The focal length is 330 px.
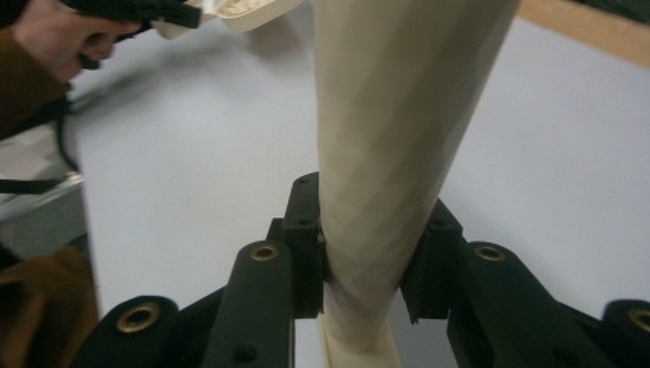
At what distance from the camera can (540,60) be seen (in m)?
0.33

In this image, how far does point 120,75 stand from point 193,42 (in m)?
0.11

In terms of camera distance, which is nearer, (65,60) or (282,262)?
(282,262)

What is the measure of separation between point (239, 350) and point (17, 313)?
352 millimetres

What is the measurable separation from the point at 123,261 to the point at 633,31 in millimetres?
561

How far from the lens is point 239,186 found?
298 millimetres

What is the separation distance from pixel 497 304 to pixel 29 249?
5.002ft

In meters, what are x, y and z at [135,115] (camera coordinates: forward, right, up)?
(0.390, -0.222, 0.080)

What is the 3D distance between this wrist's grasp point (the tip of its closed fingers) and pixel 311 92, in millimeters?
270

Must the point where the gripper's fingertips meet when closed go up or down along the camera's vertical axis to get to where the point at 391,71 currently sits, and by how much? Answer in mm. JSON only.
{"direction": "up", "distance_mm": 21}

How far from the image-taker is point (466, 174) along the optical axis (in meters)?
0.27

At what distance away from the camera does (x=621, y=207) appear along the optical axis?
0.23 m

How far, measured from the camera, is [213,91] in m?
0.39

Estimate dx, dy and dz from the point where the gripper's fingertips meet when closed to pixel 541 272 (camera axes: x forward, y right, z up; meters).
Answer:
(0.102, 0.132, -0.051)

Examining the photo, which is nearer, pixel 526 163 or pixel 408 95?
pixel 408 95

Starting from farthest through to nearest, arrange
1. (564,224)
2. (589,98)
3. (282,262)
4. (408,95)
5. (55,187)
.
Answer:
(55,187), (589,98), (564,224), (282,262), (408,95)

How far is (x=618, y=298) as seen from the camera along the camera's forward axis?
0.650ft

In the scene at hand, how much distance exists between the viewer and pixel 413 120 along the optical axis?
46 millimetres

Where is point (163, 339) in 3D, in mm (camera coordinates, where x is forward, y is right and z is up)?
(54, -26, -25)

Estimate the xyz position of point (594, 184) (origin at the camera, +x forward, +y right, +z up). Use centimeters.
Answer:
(24.4, 19.9, -0.1)

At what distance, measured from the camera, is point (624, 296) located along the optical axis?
0.650 ft

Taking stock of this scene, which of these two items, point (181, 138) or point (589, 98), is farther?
point (181, 138)

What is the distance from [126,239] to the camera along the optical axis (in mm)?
285

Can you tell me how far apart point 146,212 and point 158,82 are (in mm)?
208

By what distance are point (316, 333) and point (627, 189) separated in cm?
24.2

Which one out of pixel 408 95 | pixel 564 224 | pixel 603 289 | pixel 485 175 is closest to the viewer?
pixel 408 95

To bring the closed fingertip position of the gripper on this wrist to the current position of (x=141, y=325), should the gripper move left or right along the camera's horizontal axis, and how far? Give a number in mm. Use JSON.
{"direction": "left", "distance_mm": 40}
